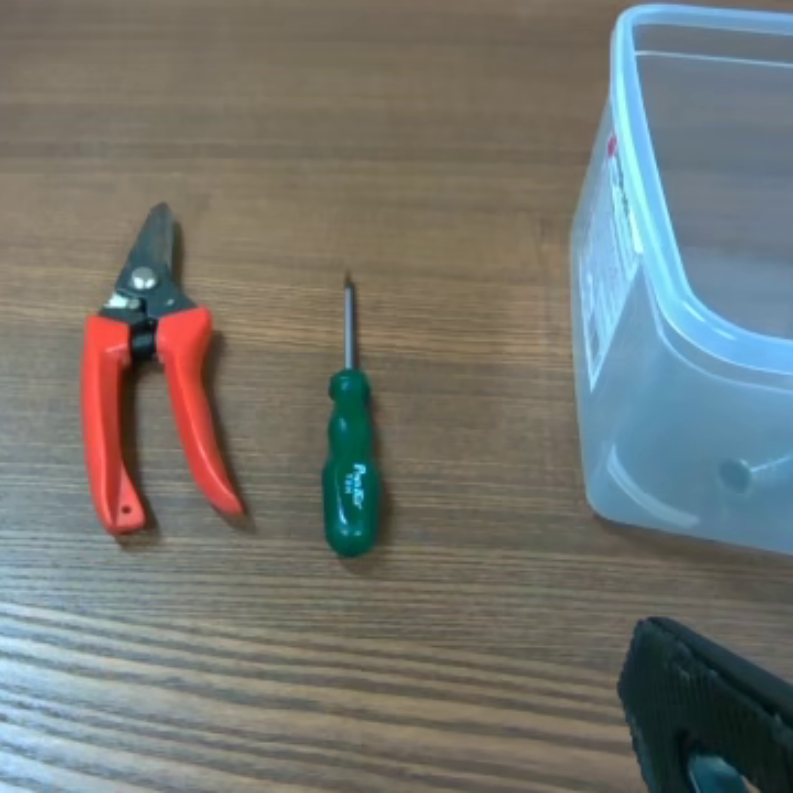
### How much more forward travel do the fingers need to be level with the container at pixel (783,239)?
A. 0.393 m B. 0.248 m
B. 0.248 m

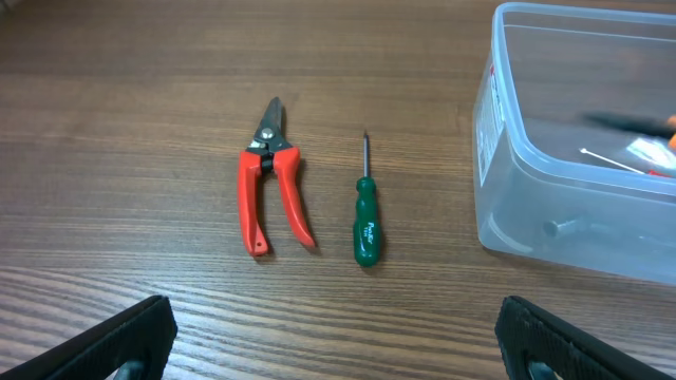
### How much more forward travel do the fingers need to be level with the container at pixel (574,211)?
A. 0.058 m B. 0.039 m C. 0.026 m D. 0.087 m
D. 0.087 m

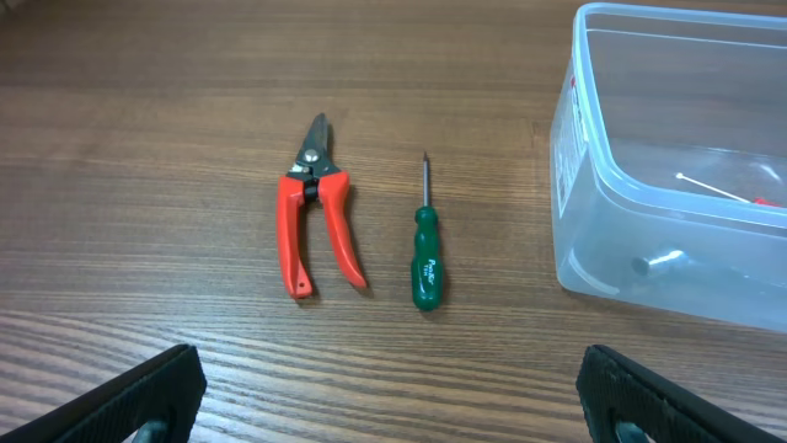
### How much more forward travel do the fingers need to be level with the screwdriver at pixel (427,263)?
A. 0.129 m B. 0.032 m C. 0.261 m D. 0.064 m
A. 0.129 m

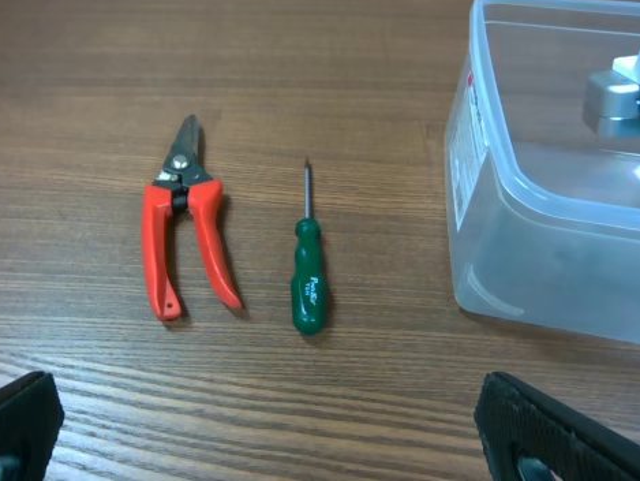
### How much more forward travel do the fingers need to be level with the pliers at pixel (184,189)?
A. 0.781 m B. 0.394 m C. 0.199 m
C. 0.199 m

